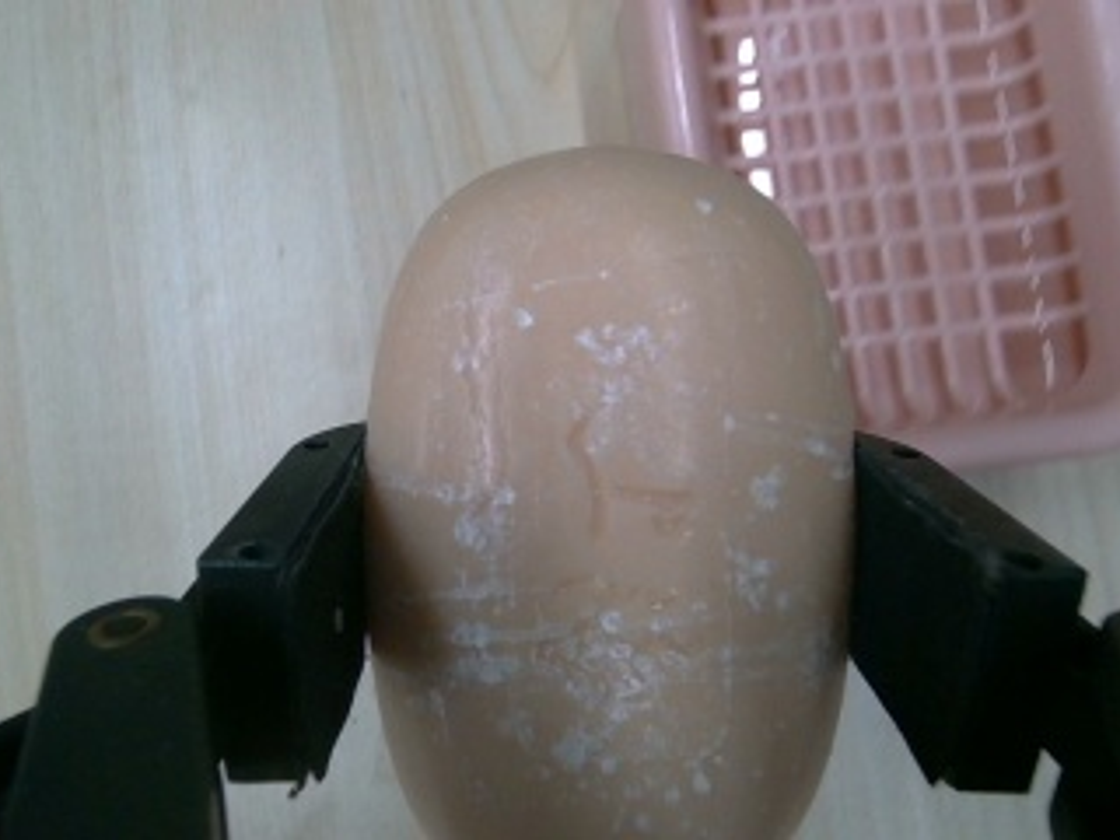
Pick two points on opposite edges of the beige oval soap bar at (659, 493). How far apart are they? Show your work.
Real size: about 5.2 cm
Endpoints: (369, 493), (852, 493)
Size in pixels = 852 - 369 = 483 px
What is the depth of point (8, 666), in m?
0.168
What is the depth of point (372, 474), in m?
0.082
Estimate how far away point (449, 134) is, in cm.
17.3
